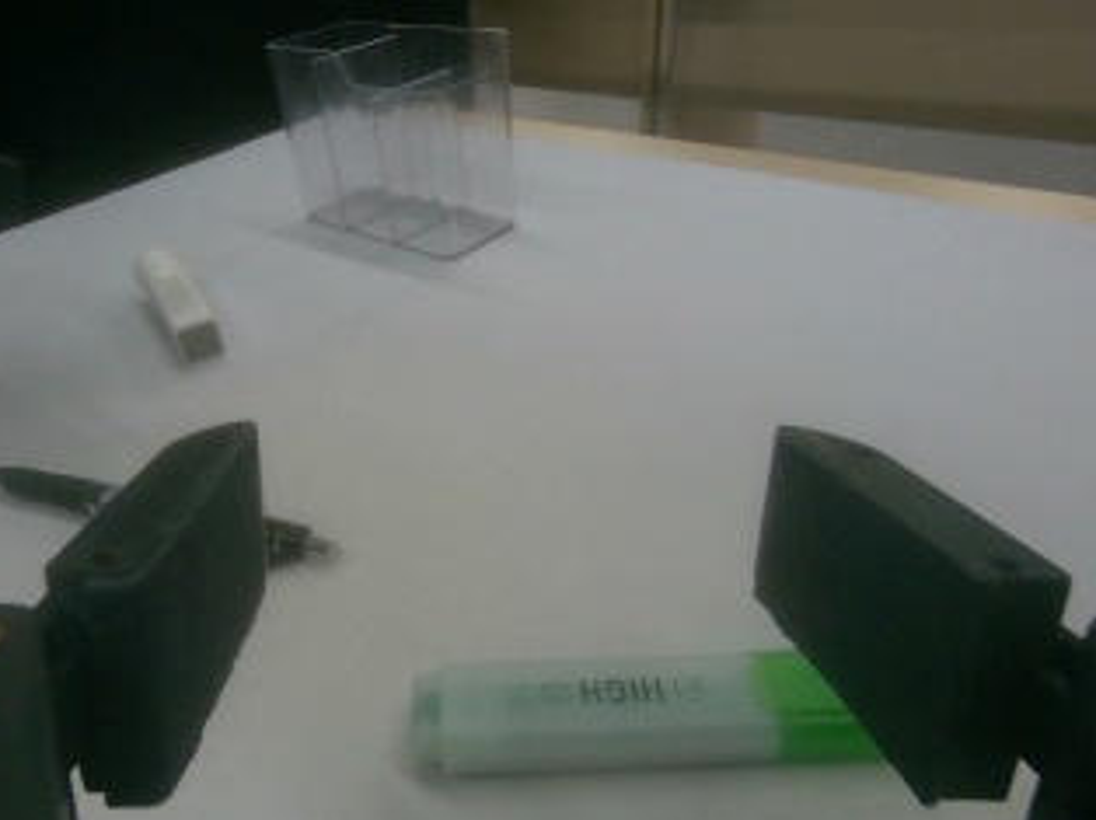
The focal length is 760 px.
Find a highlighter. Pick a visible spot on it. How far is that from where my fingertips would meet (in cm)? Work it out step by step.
Where the fingertips would meet: at (502, 463), depth ~ 11.2 cm
Highlighter: at (612, 713), depth ~ 17.0 cm
Forward = object depth - fingertip depth = 17.0 - 11.2 = 5.8 cm
Right of the fingertips ~ 2.9 cm
Down from the fingertips ~ 6.0 cm
Straight-line distance = sqrt(forward**2 + right**2 + down**2) = sqrt(5.8**2 + 2.9**2 + 6.0**2) = 8.8 cm
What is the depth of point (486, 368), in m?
0.316
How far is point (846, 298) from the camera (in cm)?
33.2
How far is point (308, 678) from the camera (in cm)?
20.3
